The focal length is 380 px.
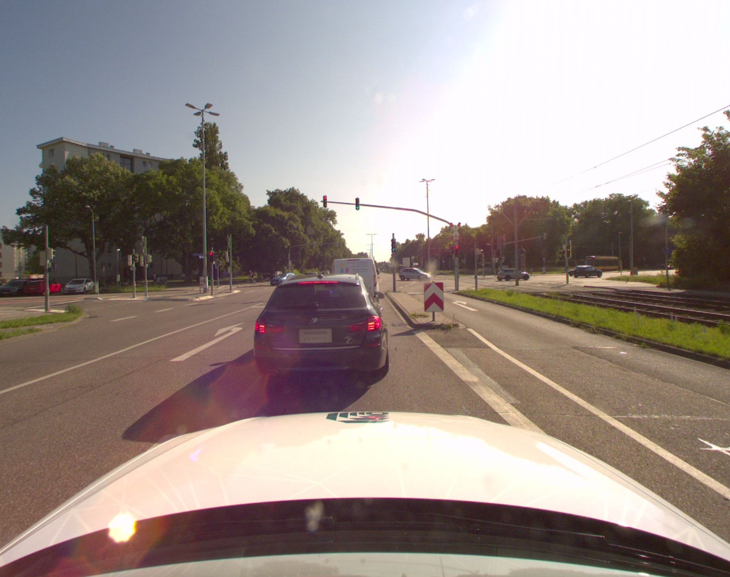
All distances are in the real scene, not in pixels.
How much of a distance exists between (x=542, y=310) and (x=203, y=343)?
1038 cm

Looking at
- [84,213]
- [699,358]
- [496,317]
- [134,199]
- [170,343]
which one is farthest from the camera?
[134,199]

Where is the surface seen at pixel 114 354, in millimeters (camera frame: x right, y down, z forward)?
(-5050, 1294, 7489)

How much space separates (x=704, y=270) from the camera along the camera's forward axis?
88.8 feet

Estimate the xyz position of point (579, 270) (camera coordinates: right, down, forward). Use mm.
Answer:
(28811, -2448, 52369)

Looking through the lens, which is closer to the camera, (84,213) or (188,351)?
(188,351)

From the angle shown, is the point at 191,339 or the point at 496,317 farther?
the point at 496,317

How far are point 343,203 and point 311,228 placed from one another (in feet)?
130

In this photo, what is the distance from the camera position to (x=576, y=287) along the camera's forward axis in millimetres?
28216

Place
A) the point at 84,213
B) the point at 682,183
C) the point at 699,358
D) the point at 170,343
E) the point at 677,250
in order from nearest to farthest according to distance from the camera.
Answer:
the point at 699,358 < the point at 170,343 < the point at 682,183 < the point at 677,250 < the point at 84,213

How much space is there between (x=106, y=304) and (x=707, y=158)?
38.5 meters

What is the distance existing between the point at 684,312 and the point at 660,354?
30.3 ft

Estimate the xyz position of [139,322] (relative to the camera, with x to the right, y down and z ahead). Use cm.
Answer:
(-768, 113, 1260)

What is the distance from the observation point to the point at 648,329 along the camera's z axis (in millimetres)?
8801

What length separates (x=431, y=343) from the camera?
25.7 feet

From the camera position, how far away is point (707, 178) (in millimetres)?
24877

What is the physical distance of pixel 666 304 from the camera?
17.1 m

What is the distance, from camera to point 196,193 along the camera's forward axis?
46683 millimetres

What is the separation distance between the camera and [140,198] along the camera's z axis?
5367cm

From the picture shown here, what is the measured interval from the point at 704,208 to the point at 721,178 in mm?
1994

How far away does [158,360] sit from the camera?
6808 millimetres

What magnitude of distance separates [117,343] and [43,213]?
163 feet

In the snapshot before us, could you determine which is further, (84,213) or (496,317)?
(84,213)
